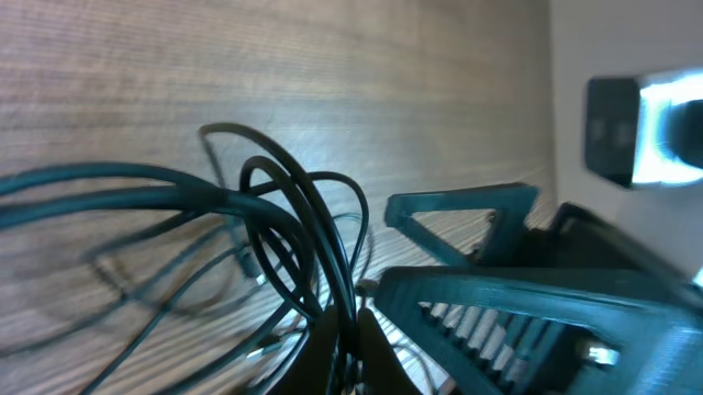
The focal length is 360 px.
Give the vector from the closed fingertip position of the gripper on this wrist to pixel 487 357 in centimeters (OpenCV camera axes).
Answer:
(4.6, 2.0, 2.4)

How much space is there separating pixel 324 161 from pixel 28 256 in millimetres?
179

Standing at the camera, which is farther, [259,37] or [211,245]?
[259,37]

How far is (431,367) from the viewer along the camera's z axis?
1.297 feet

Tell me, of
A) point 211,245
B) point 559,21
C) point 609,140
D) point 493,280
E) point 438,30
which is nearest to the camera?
point 493,280

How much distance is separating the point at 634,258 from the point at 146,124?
221mm

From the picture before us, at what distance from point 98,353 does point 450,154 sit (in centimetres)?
36.4

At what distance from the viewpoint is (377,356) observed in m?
0.07

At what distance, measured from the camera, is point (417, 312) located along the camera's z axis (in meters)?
0.12

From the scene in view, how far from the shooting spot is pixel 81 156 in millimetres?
166

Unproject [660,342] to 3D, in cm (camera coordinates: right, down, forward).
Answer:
(7.9, 3.7, 9.1)

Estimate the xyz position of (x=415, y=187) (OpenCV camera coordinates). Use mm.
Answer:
(65, -12, 364)

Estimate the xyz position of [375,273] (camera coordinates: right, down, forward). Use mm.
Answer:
(20, 68, 321)

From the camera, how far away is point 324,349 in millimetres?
68

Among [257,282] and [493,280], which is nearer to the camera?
[493,280]

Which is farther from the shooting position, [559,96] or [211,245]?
[559,96]

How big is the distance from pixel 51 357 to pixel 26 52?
0.14 metres

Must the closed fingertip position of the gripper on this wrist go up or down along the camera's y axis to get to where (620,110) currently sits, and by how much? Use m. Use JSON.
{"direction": "up", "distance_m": 0.067}

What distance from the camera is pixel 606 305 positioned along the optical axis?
3.69 inches

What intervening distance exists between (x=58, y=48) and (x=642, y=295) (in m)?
0.24

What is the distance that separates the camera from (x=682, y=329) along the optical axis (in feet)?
0.29

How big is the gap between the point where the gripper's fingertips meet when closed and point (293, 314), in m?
0.17

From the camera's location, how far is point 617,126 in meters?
0.14

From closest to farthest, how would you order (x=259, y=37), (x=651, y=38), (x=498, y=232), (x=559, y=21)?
1. (x=498, y=232)
2. (x=259, y=37)
3. (x=651, y=38)
4. (x=559, y=21)

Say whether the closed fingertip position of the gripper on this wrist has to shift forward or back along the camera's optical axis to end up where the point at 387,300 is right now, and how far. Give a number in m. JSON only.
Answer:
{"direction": "forward", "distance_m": 0.023}

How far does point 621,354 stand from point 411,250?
0.27 m

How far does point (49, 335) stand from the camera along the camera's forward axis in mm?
159
